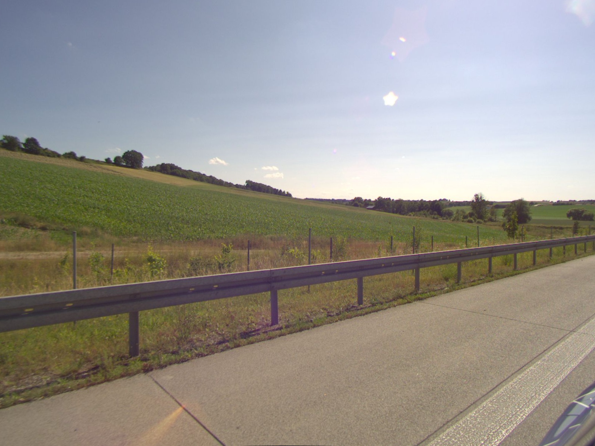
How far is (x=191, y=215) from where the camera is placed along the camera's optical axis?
1849 inches

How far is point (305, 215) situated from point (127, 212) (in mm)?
42890

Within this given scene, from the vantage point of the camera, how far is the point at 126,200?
175ft

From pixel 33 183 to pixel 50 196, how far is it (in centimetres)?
1489

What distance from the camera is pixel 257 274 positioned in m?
9.58

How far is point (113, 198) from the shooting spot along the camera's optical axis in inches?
2037

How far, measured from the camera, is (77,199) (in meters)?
44.2

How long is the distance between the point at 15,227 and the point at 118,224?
741cm

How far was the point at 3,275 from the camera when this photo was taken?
53.9ft

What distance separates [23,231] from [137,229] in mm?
8083

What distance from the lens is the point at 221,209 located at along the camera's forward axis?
62.9m

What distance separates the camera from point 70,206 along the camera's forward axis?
4043 cm

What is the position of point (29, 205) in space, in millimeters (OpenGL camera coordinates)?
(-28028, 1771, -37814)

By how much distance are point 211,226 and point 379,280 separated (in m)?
33.2

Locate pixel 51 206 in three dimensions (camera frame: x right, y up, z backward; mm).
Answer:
(-26419, 1763, -39002)

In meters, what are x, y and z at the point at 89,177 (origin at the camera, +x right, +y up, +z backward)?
(-43.58, 9.18, -76.07)

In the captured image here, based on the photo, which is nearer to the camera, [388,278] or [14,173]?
[388,278]

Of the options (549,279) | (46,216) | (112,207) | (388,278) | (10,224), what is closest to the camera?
(549,279)

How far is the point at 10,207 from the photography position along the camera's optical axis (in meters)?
34.0

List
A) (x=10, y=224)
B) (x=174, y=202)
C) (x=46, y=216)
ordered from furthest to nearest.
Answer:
(x=174, y=202)
(x=46, y=216)
(x=10, y=224)

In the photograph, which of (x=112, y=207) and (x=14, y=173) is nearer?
(x=112, y=207)

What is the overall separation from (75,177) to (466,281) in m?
79.5

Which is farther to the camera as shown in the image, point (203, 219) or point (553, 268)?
point (203, 219)
